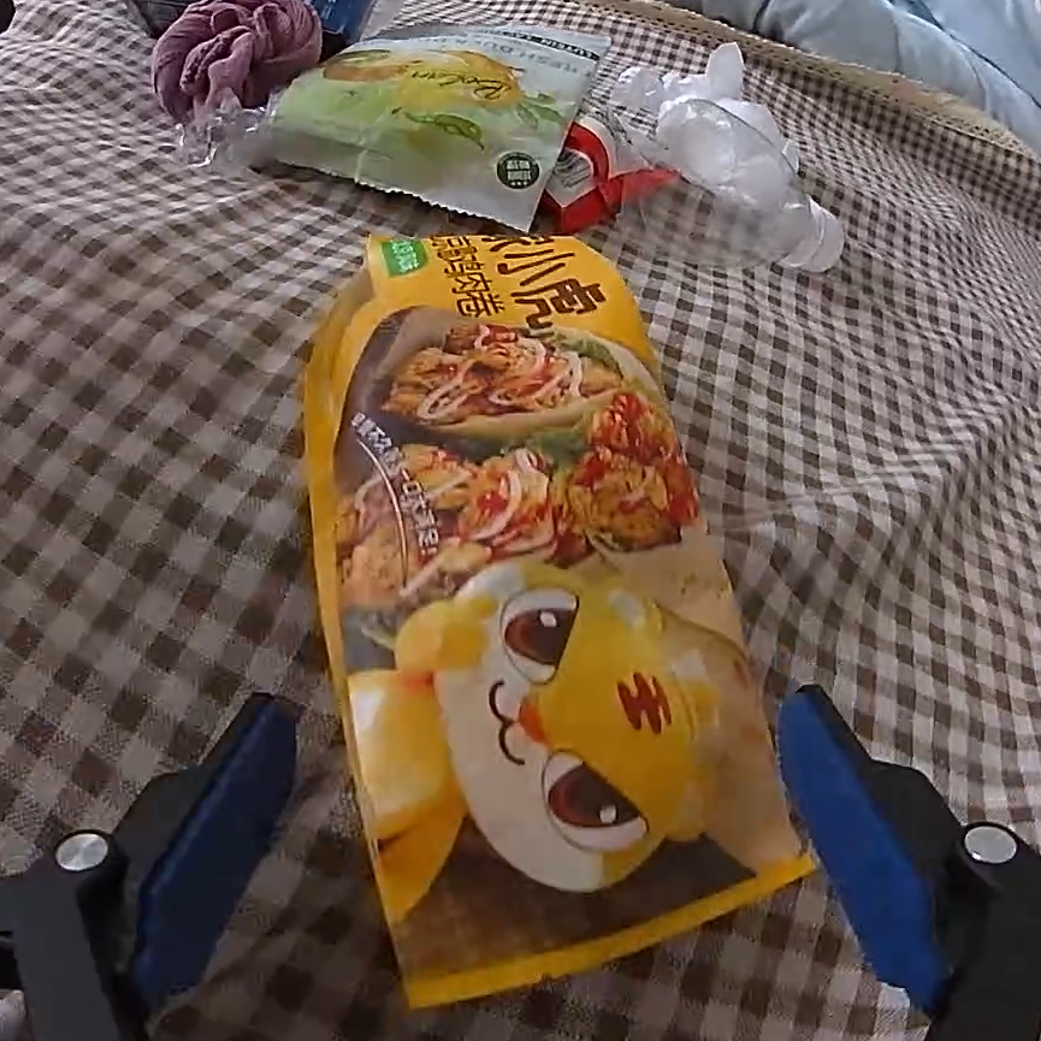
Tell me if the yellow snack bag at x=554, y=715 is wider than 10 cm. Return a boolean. false
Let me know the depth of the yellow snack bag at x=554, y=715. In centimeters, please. 10.6
